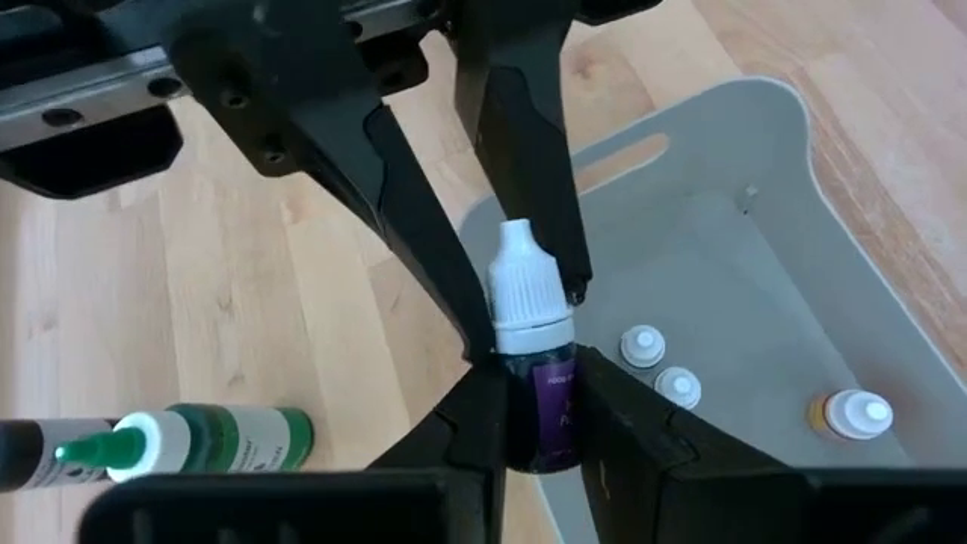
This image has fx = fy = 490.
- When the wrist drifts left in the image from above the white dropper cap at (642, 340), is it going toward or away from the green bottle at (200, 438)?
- toward
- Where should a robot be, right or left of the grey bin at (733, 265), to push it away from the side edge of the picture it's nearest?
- right
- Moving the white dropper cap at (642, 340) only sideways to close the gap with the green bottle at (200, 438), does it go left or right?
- left
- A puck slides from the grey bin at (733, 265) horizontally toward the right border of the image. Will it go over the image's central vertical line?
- no
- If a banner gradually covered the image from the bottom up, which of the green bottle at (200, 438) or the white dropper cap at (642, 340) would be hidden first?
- the green bottle
